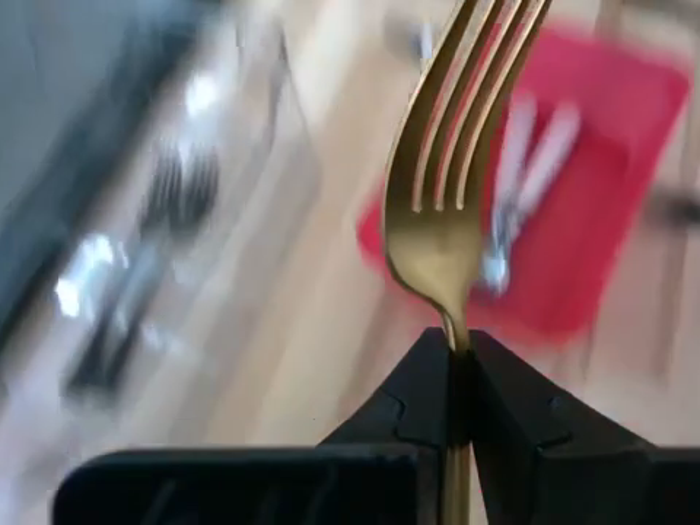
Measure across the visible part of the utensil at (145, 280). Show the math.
True span: about 17.4 cm
Edges: (100, 392), (198, 152)
Apparent span = sqrt((198 - 100)^2 + (392 - 152)^2) = 259 px
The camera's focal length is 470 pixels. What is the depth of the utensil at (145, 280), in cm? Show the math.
Depth = focal length * true span / apparent span = 470 * 17.4 / 259 = 31.6 cm
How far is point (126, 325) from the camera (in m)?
0.308
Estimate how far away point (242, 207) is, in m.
0.336
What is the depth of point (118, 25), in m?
0.412
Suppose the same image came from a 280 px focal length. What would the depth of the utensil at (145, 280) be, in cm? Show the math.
Depth = focal length * true span / apparent span = 280 * 17.4 / 259 = 18.8 cm
